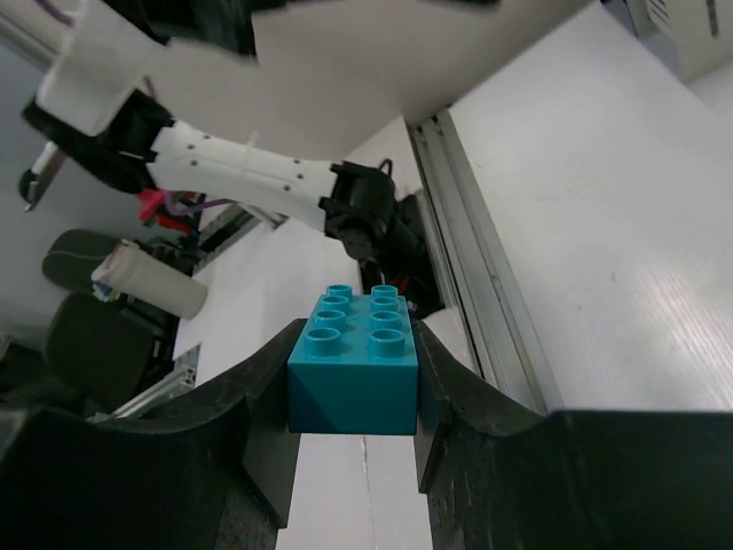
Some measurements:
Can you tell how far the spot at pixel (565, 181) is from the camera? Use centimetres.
48.6 centimetres
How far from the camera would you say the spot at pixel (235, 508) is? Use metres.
0.073 metres
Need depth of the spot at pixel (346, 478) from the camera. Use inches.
19.1 inches
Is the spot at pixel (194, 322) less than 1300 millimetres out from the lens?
Yes
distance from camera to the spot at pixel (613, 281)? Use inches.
15.8 inches
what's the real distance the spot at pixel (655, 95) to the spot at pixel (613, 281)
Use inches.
8.6 inches
